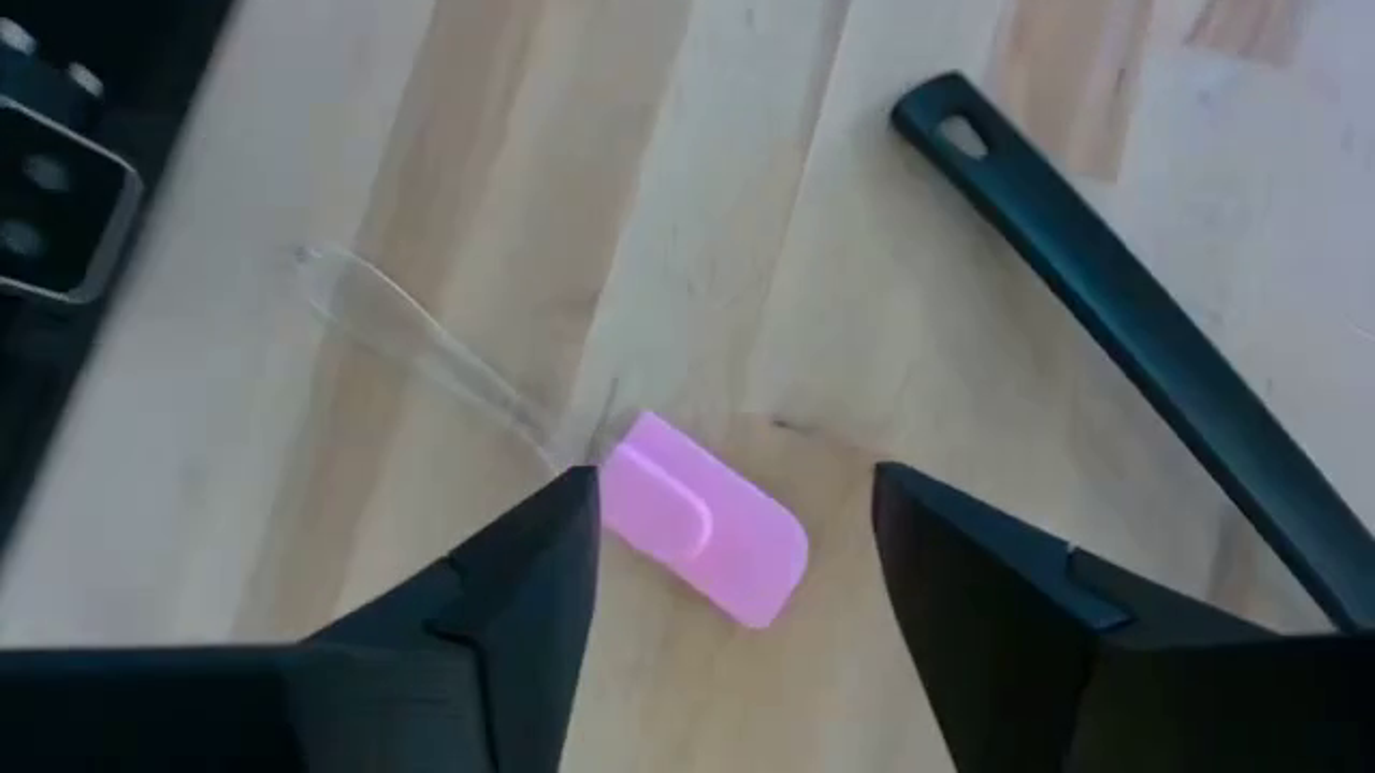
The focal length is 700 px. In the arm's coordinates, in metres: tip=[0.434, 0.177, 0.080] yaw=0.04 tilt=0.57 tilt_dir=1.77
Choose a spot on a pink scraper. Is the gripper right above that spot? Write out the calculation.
Pink scraper: at (707, 522)
Spot straight below the gripper: (756, 511)
Gap right in the picture ~ -0.012 m
Gap up in the picture ~ -0.003 m
Picture right, in the arm's axes = (cos(yaw), sin(yaw)) = (cos(0.04), sin(0.04)) = (0.999, 0.040)
Picture up, in the arm's axes = (-sin(yaw), cos(yaw)) = (-0.040, 0.999)
Move = gap right * picture right + gap up * picture up = -0.012 * (0.999, 0.040) + (-0.003) * (-0.040, 0.999) = (-0.012, -0.003) m
Target = tip + move = (0.434, 0.177) + (-0.012, -0.003) = (0.422, 0.174) m
Distance to move = sqrt((-0.012)**2 + (-0.003)**2) = 0.012 m
Lined up (within 0.02 m)? 0.012 < 0.02, so yes
